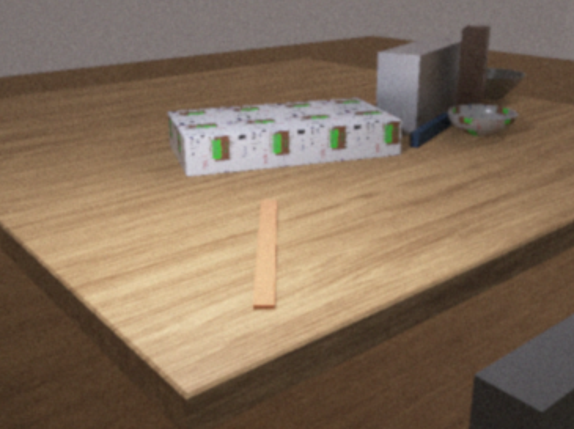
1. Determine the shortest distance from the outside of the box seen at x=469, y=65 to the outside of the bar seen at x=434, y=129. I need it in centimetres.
~3.5 centimetres.
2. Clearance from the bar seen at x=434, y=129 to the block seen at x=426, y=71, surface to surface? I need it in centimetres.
~1.0 centimetres.
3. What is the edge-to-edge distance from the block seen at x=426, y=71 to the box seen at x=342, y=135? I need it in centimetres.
~1.8 centimetres.
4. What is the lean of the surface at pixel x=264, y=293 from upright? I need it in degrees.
~90 deg.
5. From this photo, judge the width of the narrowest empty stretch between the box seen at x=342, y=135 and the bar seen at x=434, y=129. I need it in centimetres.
~2.6 centimetres.
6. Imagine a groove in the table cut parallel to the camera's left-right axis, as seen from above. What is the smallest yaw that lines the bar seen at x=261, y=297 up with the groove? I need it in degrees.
~90 deg.
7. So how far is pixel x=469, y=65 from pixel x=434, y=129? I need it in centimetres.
~12.3 centimetres.
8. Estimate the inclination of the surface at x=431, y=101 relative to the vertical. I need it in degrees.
~0 deg.
